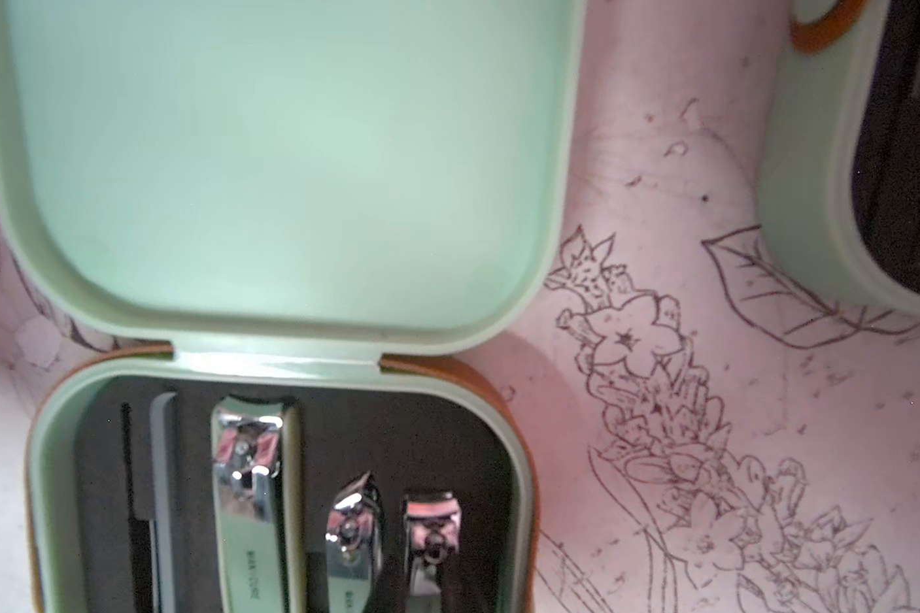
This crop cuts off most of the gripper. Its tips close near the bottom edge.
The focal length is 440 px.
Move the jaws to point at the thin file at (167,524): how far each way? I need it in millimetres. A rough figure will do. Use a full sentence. The gripper is lined up with the thin file at (167,524) once it moves 59 mm to the left and 5 mm up.
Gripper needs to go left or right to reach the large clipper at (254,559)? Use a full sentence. With respect to the fingers, the large clipper at (254,559) is located on the left.
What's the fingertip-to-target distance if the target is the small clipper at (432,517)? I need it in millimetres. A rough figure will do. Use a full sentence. Right now, the small clipper at (432,517) is 12 mm from the gripper tips.
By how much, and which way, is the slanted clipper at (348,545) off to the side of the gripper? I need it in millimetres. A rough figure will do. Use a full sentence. Relative to the jaws, the side-to-side position of the slanted clipper at (348,545) is 17 mm to the left.
